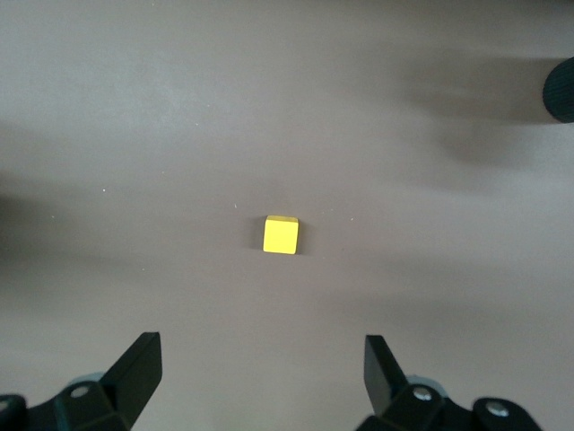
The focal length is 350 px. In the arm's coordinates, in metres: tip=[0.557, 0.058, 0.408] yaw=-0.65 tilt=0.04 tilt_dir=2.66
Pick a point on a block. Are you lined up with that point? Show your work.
Block: at (282, 229)
Where the gripper would land: (289, 226)
Gap right in the picture ≈ -0.011 m
Gap up in the picture ≈ -0.003 m
Picture right, in the arm's axes = (cos(yaw), sin(yaw)) = (cos(-0.65), sin(-0.65)) = (0.796, -0.605)
Picture up, in the arm's axes = (-sin(yaw), cos(yaw)) = (0.605, 0.796)
Move = gap right × picture right + gap up × picture up = -0.011 × (0.796, -0.605) + (-0.003) × (0.605, 0.796) = (-0.011, 0.004) m
Goal = tip + move = (0.557, 0.058) + (-0.011, 0.004) = (0.546, 0.062) m
Length of the move = √((-0.011)² + 0.004²) = 0.012 m
Lined up (within 0.02 m)? 0.012 < 0.02, so yes
